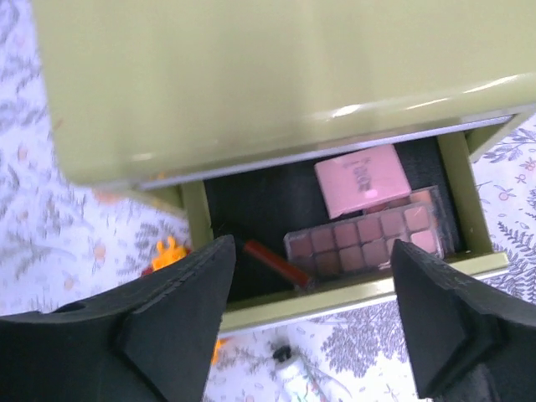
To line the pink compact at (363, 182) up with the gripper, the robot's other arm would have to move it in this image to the left.
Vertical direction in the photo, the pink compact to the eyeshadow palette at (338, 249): down.
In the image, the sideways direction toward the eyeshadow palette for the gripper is right.
